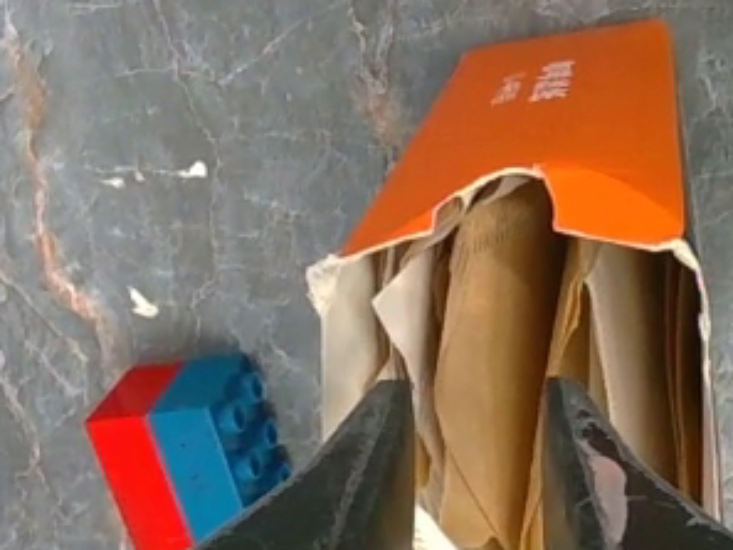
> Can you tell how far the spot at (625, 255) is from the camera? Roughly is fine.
0.17 m
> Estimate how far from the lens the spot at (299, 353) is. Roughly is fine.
0.32 m
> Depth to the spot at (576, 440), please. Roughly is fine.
0.11 m
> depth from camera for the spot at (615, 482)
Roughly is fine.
0.10 m
